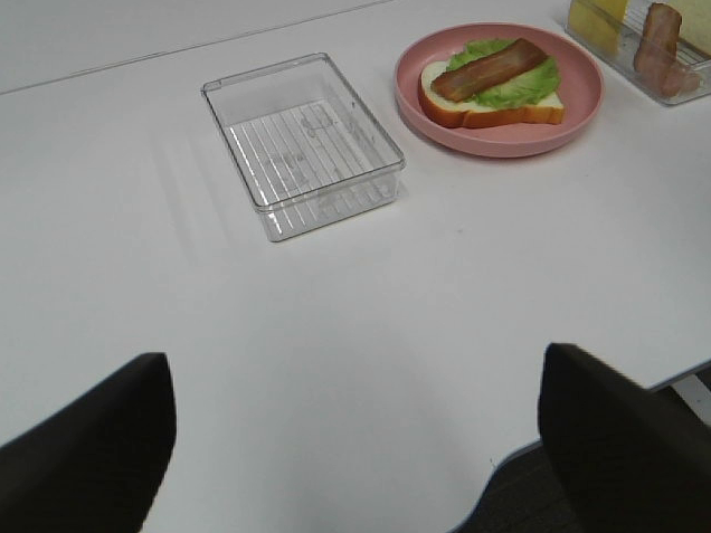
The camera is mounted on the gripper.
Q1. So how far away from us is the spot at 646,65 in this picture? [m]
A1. The depth is 0.567 meters.

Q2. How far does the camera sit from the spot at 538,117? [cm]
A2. About 54.4 centimeters.

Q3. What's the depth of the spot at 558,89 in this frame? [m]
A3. The spot at 558,89 sits about 0.572 meters away.

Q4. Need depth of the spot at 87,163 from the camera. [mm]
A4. 535 millimeters or so.

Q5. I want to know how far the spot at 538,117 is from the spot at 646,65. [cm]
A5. 13.6 centimeters or so.

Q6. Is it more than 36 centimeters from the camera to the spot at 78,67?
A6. yep

